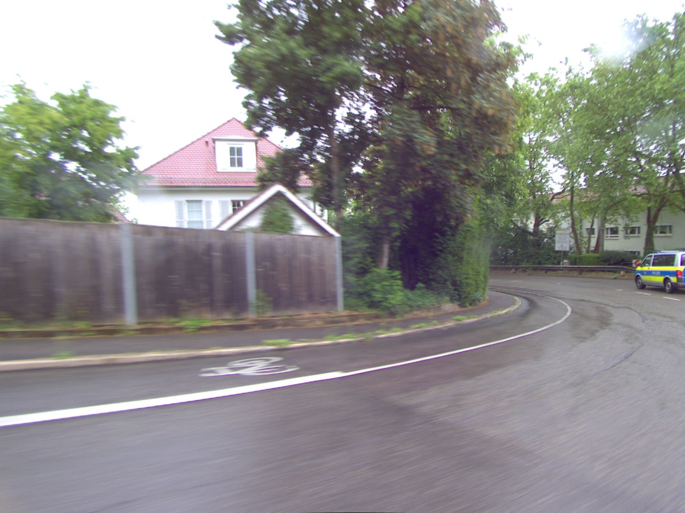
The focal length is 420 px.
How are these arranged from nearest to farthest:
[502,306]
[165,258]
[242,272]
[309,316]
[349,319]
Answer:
1. [165,258]
2. [242,272]
3. [309,316]
4. [349,319]
5. [502,306]

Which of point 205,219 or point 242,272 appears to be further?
point 205,219

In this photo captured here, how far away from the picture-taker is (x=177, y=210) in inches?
889

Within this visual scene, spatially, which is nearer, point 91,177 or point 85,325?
point 85,325

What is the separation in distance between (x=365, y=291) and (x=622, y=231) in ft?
154

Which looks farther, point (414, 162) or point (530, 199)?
point (530, 199)

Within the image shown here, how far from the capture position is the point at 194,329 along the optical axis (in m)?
8.15

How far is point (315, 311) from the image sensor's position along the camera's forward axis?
389 inches

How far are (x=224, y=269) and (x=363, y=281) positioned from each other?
4082 millimetres

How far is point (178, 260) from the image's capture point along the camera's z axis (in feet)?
27.1

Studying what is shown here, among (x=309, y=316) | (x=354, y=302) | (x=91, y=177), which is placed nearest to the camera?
(x=309, y=316)

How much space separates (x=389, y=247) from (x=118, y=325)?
27.9ft

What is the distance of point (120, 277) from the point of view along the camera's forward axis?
7.78 meters

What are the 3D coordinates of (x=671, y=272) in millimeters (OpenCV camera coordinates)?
(15545, 722, 19415)

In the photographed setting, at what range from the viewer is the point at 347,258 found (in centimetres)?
1101

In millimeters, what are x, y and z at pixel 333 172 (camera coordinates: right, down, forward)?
(-228, -2186, 11351)

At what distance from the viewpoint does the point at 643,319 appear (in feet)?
37.0

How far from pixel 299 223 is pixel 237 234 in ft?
7.98

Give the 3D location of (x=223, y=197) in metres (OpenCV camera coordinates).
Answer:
(-6.43, -3.08, 23.09)

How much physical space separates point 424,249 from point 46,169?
46.4 ft

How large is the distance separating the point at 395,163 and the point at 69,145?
11567mm

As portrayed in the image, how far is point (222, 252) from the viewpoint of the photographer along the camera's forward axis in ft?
28.5

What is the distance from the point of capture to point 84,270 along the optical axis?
297 inches
